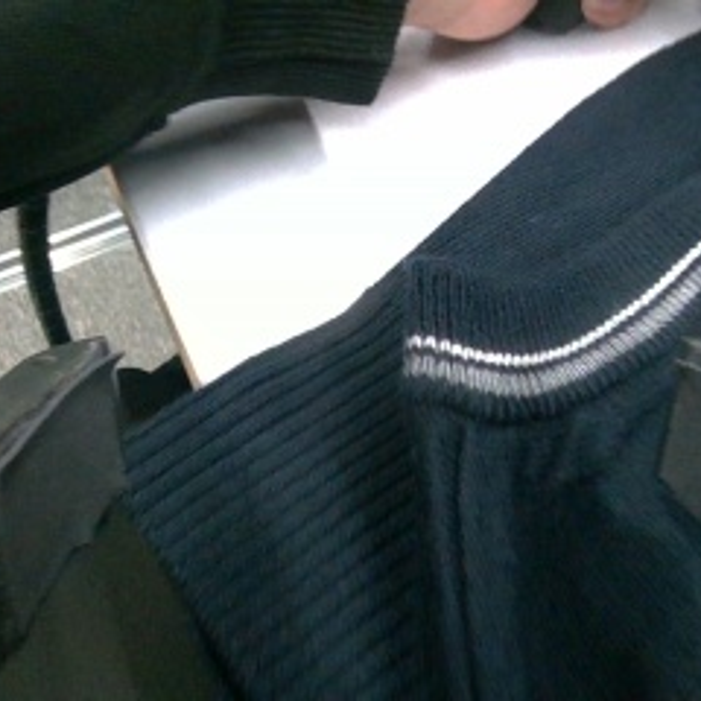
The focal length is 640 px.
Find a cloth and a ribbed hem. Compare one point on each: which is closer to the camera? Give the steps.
Cloth: at (422, 533), depth ≈ 11.0 cm
Ribbed hem: at (311, 51), depth ≈ 15.9 cm
Comparison: 11.0 < 15.9
Answer: cloth
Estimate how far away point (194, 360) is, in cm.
15.1
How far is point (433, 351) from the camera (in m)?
0.114
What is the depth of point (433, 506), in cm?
10.6
